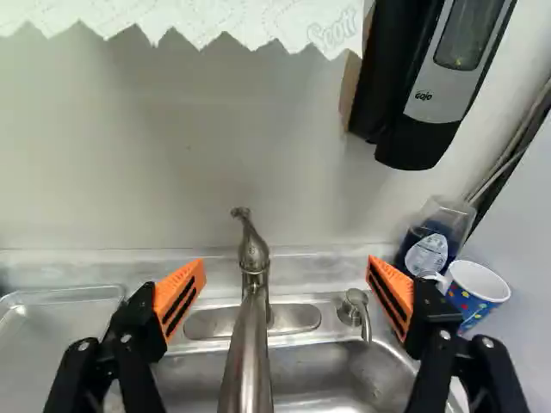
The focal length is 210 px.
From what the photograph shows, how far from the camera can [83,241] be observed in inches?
14.79

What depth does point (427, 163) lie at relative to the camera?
266 millimetres

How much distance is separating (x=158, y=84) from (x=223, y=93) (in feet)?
0.27

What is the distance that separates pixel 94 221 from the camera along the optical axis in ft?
1.17

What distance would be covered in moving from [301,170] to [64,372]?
332 mm

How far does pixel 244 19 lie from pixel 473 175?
49.2 centimetres

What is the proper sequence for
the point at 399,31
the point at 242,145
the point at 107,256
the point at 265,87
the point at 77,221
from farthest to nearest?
1. the point at 107,256
2. the point at 77,221
3. the point at 242,145
4. the point at 265,87
5. the point at 399,31

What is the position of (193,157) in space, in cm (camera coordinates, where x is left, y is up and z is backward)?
(14.1, 8.8, -32.0)

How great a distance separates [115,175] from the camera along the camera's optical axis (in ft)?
1.04

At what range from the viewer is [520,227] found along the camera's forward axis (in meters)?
0.32

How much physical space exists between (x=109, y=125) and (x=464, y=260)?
0.66m

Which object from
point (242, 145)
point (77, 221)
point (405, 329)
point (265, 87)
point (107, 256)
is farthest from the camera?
point (107, 256)

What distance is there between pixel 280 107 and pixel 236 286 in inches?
14.10

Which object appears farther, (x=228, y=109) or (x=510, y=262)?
(x=510, y=262)

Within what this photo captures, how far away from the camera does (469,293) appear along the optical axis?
1.054 feet

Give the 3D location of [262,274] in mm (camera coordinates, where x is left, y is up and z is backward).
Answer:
(33, -92, -312)

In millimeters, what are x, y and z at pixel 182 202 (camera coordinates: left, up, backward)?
(177, 21, -361)

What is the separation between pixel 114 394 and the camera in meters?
0.31

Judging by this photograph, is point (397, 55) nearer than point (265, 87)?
Yes

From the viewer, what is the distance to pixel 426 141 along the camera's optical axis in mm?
248

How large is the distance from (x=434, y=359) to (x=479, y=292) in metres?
0.34

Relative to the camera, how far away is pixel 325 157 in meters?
0.35

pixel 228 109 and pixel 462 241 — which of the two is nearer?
pixel 228 109
